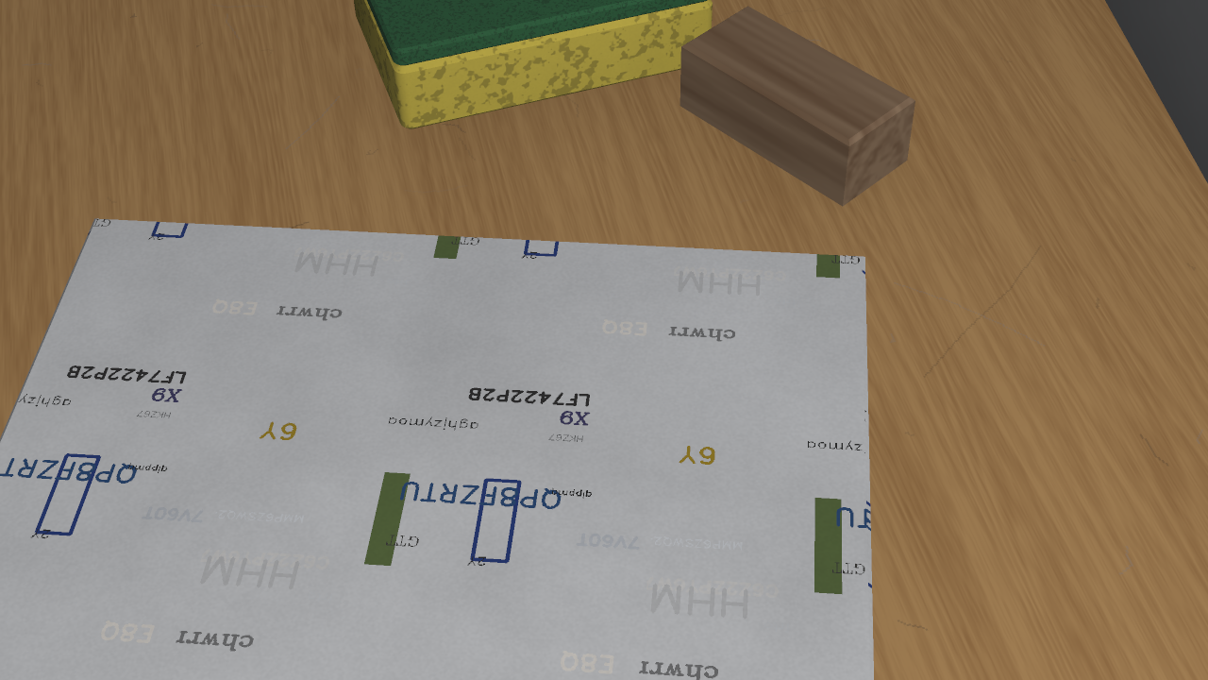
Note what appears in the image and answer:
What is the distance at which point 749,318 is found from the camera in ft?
1.210

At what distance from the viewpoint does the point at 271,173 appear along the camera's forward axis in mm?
506

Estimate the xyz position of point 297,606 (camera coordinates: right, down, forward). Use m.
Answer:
(-0.055, 0.048, 0.319)

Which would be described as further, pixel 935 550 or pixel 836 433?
pixel 935 550

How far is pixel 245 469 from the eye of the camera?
0.342 m

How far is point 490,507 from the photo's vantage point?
1.098 ft

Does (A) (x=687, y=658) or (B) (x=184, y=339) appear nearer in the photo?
(A) (x=687, y=658)

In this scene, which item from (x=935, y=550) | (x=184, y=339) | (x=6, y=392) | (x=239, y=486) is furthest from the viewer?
(x=6, y=392)

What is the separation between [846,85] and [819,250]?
0.160 feet

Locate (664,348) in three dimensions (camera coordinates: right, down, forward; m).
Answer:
(0.012, 0.002, 0.363)

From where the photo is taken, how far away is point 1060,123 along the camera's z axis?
0.516 meters

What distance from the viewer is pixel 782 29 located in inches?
20.07

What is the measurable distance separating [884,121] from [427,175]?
129 millimetres

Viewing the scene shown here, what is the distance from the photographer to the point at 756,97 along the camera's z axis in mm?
494

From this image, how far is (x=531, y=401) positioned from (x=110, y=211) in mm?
194

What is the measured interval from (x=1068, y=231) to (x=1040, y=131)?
43 millimetres

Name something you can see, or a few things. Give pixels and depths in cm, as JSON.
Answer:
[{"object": "block", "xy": [796, 104], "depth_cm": 48.6}]

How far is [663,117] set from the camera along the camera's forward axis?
1.708ft
